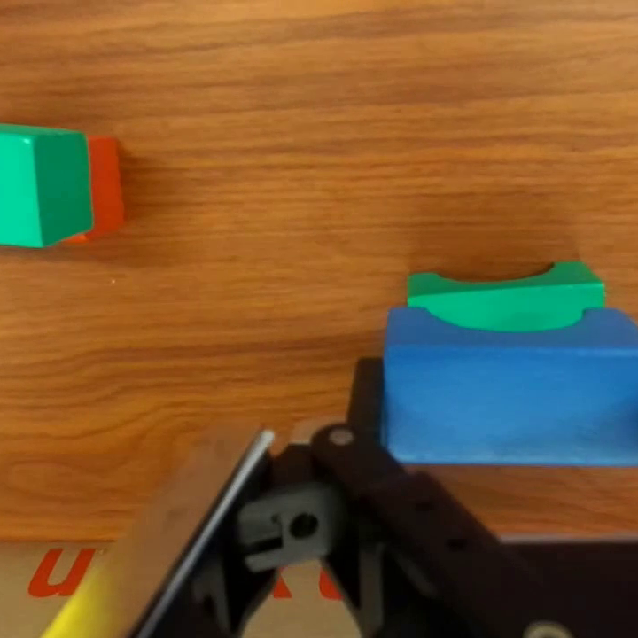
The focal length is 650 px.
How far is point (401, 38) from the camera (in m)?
0.213
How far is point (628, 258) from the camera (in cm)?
23.5
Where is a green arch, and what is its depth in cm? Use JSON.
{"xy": [508, 306], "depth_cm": 16.9}
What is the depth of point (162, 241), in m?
0.240
